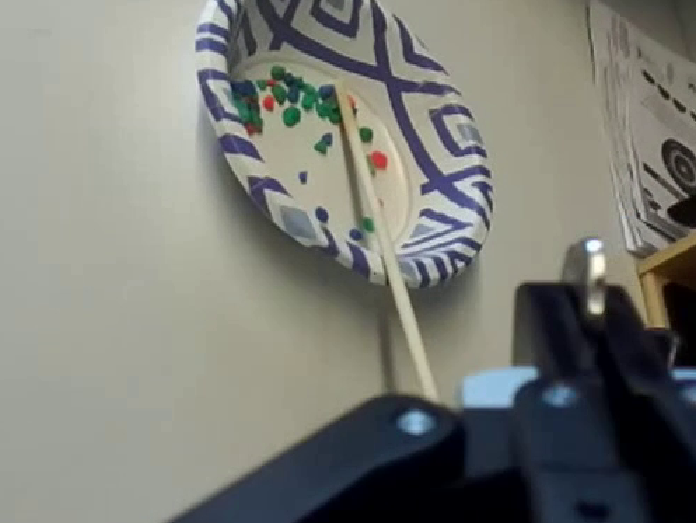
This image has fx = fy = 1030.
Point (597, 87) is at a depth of 63.9 cm.
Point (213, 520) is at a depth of 10.4 cm.
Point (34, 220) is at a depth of 33.8 cm.
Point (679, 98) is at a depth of 69.1 cm.
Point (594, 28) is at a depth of 66.8 cm.
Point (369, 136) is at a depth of 46.3 cm.
